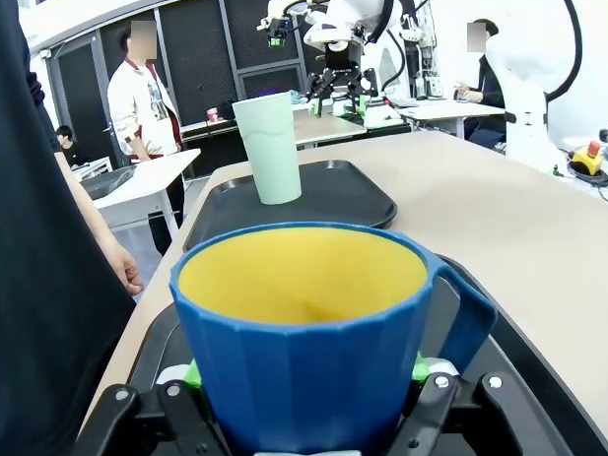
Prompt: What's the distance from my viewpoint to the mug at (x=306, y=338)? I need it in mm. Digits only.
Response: 68

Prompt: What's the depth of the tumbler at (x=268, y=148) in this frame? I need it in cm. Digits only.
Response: 49.5

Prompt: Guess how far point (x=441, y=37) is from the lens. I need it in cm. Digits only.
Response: 391.7

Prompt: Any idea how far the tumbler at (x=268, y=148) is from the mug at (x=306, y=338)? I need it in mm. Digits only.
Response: 451

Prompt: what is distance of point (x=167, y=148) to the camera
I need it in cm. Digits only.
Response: 184.7

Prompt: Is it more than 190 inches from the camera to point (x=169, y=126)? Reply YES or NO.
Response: NO.

